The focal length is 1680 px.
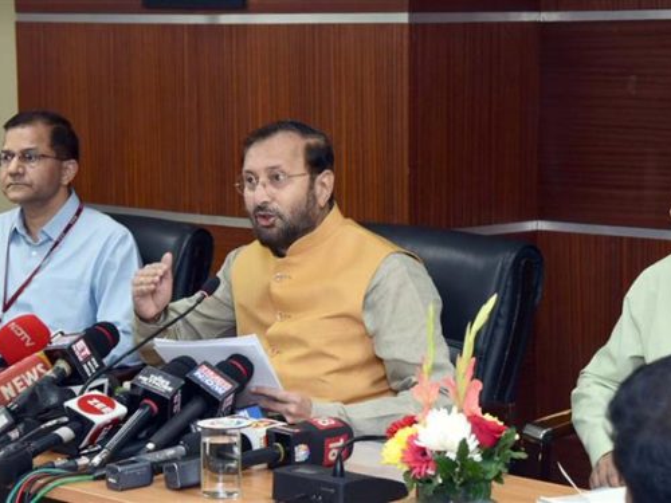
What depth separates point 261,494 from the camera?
286cm

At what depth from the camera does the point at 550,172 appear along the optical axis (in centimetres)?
487

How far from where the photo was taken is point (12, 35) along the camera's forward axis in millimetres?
6189

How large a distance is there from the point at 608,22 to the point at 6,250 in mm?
1769

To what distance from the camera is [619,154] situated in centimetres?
469

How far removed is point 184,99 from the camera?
16.8 ft

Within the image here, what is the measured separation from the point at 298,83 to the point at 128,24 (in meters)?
0.74

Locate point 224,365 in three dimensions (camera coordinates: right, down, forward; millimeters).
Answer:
(-213, 220, 3246)

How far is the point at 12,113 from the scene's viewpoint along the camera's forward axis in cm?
625

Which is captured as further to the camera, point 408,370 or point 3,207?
point 3,207

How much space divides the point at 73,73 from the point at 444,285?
2.12 m

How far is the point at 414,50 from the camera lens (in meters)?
4.51

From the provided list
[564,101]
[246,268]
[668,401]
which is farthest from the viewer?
[564,101]

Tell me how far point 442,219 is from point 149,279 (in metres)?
1.15

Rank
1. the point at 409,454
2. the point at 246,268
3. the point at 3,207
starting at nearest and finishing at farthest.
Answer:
the point at 409,454
the point at 246,268
the point at 3,207

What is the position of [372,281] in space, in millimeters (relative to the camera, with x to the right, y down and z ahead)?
(81, 64, 3673)

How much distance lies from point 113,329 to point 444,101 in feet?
4.85

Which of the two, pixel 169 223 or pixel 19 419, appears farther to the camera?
pixel 169 223

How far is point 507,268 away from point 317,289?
0.43m

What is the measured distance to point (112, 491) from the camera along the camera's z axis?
9.48 feet

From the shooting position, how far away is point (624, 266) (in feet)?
15.4

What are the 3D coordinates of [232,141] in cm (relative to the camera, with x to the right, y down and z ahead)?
(-30, -33, 500)

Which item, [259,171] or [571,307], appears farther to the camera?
[571,307]
